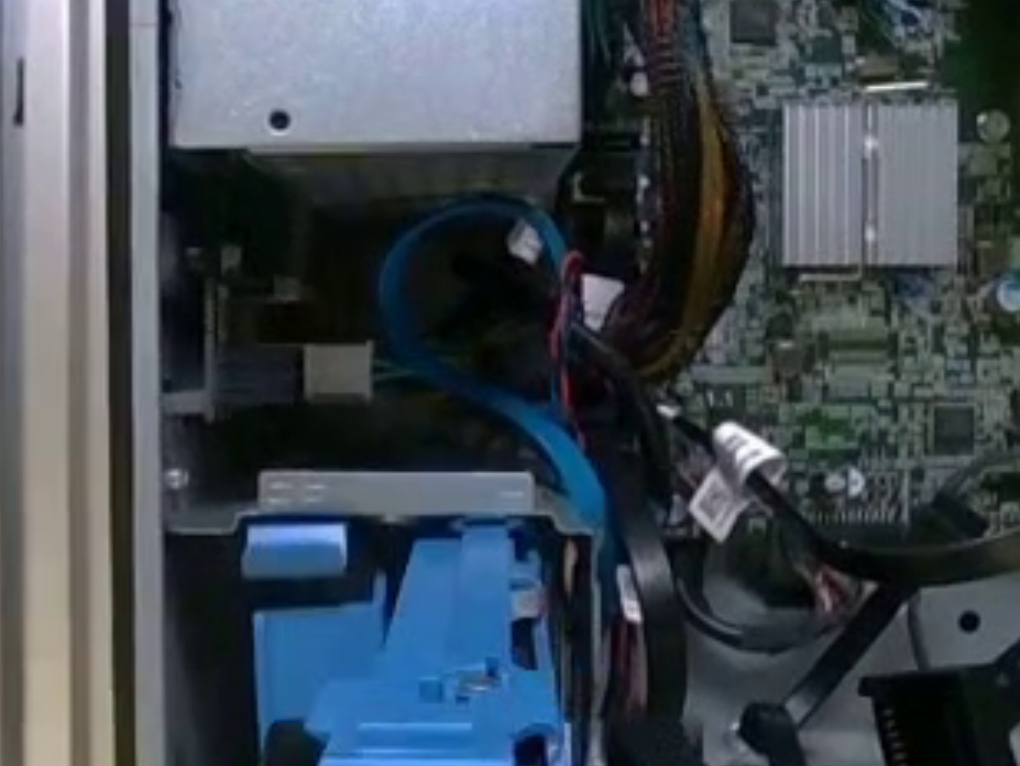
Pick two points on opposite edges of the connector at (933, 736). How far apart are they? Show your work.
Actual size ≈ 1.5 cm
Edge pixels: (882, 742), (1006, 728)
Size in the image = √((1006 - 882)² + (742 - 728)²) = 125 px
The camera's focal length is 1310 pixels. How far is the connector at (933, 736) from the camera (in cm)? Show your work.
Depth = focal length × actual size / size in the image = 1310 × 1.5 / 125 = 15.7 cm
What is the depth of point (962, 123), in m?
0.332
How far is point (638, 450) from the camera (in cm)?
26.4
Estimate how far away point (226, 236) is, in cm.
22.6
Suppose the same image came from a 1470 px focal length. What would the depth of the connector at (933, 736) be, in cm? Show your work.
Depth = focal length × actual size / size in the image = 1470 × 1.5 / 125 = 17.6 cm
